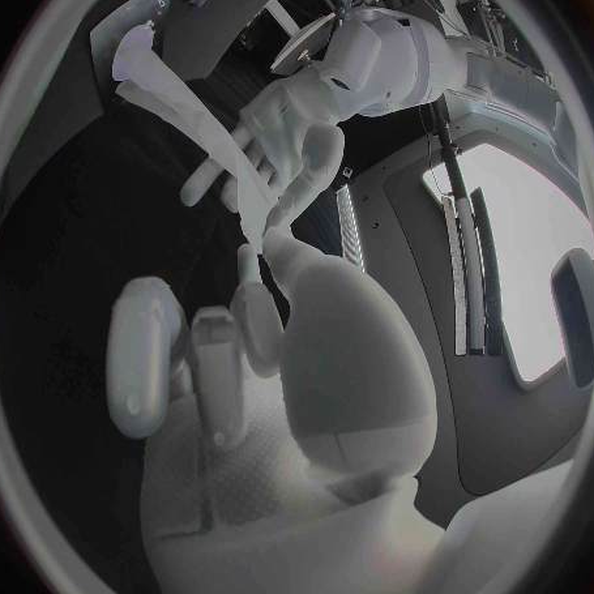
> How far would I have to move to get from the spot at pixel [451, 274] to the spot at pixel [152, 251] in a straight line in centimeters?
178.3 centimetres.
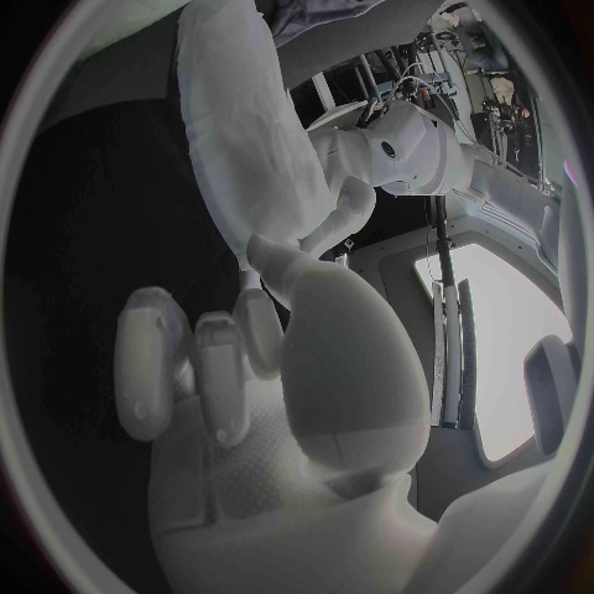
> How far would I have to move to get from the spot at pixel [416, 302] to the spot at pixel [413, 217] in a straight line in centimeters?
142.1 centimetres.
